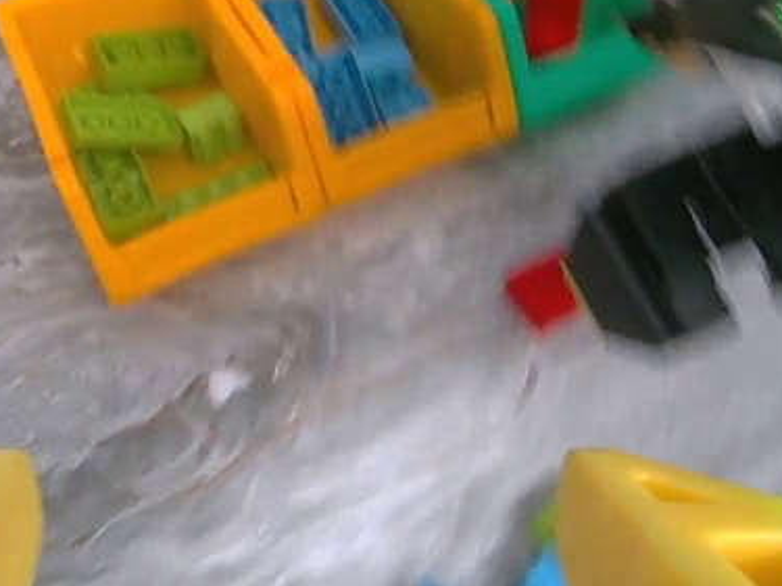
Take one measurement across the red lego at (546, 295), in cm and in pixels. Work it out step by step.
Real span ≈ 3.3 cm
Edges: (530, 263), (560, 323)
Span in pixels = √((560 - 530)² + (323 - 263)²) = 67 px
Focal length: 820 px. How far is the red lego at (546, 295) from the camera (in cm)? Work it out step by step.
Depth = focal length · real span / span in pixels = 820 · 3.3 / 67 = 40.4 cm
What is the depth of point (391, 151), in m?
0.433
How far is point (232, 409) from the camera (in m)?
0.396
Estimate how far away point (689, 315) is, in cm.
27.7
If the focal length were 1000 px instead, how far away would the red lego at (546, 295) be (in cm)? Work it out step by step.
Depth = focal length · real span / span in pixels = 1000 · 3.3 / 67 = 49.3 cm
